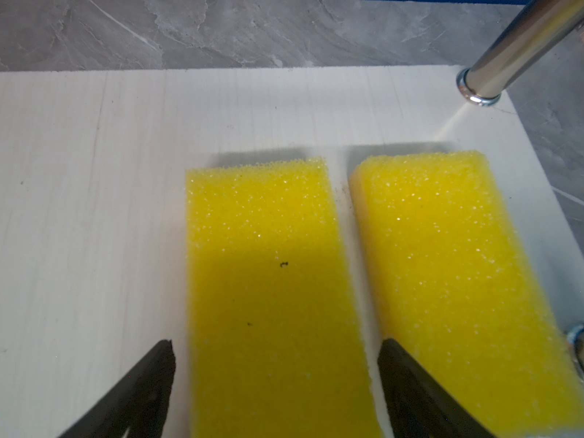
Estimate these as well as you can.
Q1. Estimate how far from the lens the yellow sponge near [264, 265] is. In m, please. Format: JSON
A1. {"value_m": 0.102}

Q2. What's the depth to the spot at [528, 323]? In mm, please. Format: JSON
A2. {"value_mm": 109}

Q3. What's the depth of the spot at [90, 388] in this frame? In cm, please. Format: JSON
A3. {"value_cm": 10.1}

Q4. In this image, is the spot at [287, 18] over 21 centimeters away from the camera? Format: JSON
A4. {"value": true}

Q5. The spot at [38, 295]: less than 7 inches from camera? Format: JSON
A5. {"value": true}

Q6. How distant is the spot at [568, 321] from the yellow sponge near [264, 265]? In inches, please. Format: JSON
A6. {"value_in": 6.3}

